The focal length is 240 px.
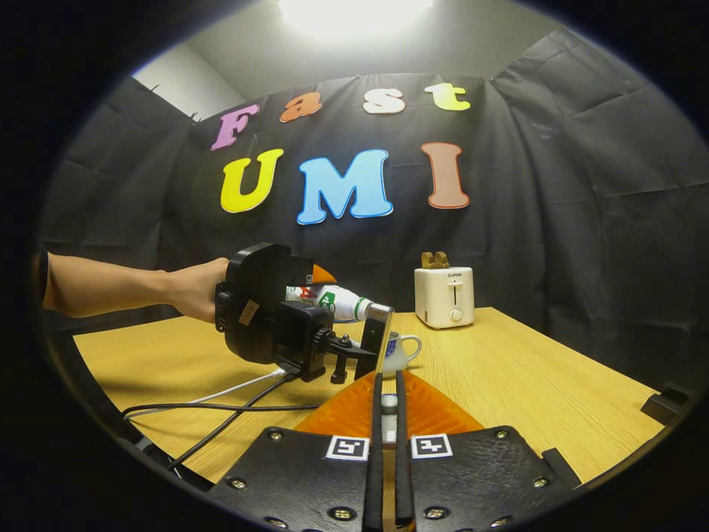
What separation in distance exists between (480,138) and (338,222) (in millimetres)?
687

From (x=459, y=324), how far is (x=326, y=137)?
0.922 m

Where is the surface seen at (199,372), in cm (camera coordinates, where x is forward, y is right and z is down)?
(29.3, -26.9, 19.5)

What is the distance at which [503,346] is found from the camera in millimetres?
337

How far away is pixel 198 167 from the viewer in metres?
0.918

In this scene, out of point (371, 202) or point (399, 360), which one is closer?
point (399, 360)

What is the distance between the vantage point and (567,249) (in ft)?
1.532

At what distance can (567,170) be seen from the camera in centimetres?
45.4

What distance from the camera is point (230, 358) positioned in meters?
0.371

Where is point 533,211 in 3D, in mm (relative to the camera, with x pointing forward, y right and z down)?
(585, 577, -210)

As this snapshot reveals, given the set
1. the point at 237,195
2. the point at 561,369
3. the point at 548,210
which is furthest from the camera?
the point at 237,195

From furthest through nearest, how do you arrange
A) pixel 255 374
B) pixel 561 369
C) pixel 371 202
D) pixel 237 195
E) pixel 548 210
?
pixel 237 195 > pixel 371 202 > pixel 548 210 > pixel 255 374 > pixel 561 369

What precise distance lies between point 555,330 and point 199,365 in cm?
87.8

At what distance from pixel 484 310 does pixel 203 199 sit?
1258 millimetres

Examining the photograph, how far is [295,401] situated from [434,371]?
20.0 centimetres

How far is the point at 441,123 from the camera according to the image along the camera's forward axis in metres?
0.751

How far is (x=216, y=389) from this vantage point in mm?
245

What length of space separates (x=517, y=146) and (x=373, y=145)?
0.562 metres

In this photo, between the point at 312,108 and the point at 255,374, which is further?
the point at 312,108

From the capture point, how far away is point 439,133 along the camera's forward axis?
2.464 feet

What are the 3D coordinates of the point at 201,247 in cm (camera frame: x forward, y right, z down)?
(88.4, -68.2, -9.4)

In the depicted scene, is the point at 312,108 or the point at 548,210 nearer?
the point at 548,210

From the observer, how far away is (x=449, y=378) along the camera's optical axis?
0.262 metres
